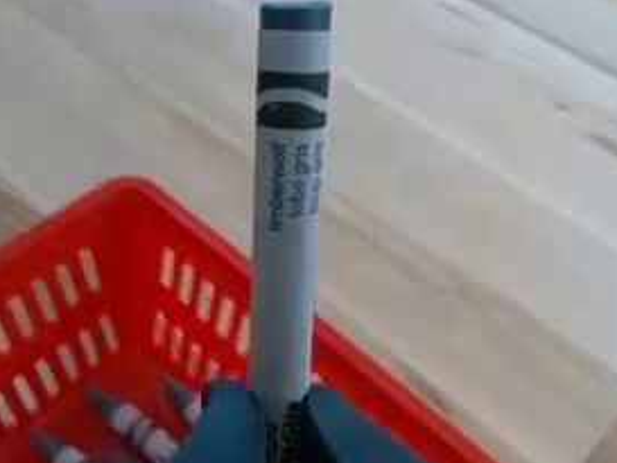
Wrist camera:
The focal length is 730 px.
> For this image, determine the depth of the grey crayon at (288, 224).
About 94 millimetres.
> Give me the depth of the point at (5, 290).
About 163 millimetres.
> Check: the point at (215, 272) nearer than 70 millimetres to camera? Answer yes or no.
No.
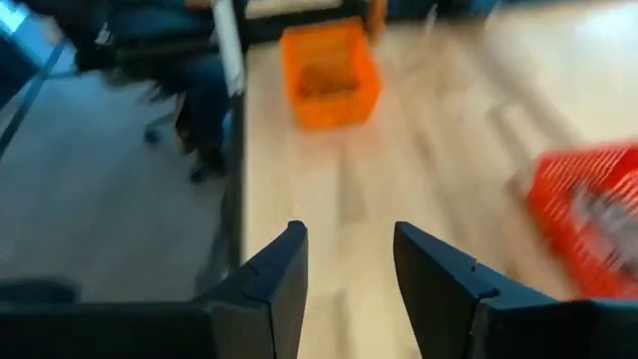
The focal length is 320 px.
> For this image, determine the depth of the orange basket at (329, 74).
About 477 millimetres.
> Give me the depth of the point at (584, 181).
About 334 millimetres.
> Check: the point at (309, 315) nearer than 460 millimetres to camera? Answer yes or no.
Yes.
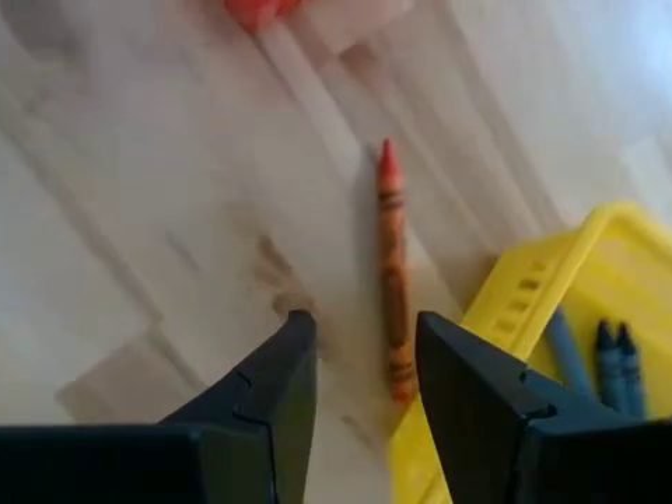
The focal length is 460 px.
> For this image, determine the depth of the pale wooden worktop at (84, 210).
About 146 millimetres.
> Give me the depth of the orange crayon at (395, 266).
About 161 millimetres.
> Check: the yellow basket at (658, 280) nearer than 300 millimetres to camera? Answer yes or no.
Yes.
